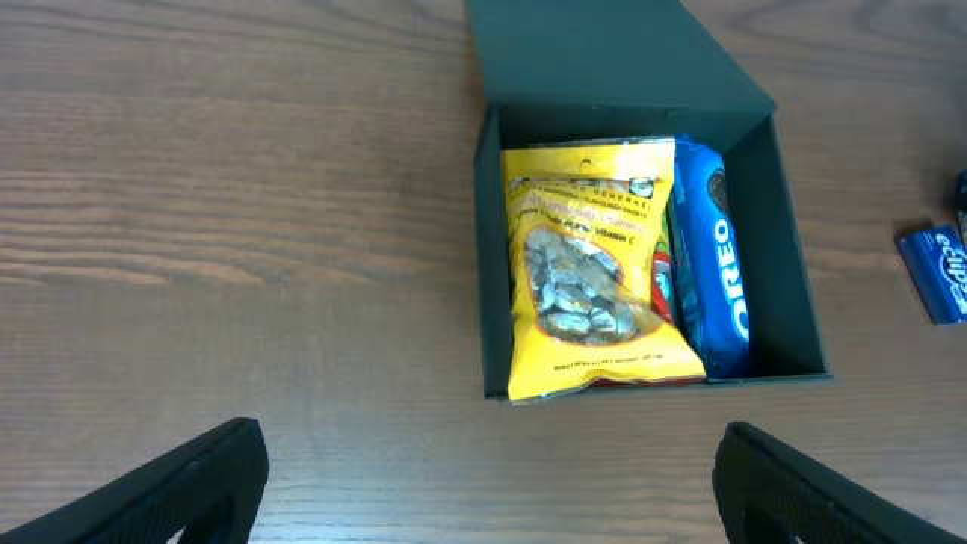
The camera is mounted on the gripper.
Where does the yellow packet at column 585, row 191 sit laterally compared with the fingertips? Tell me briefly.
Around 5.9 centimeters right.
can u tell if the blue packet at column 713, row 310 is left or right of gripper
Tell me briefly.
Right for the blue packet at column 713, row 310.
How much distance separates the camera from the blue packet at column 713, row 310? Tell me briefly.
I'd say 33.1 centimeters.
How far forward of the tool tip is the yellow packet at column 585, row 191, along the tool axis? Tell me briefly.
It's 21.6 centimeters.
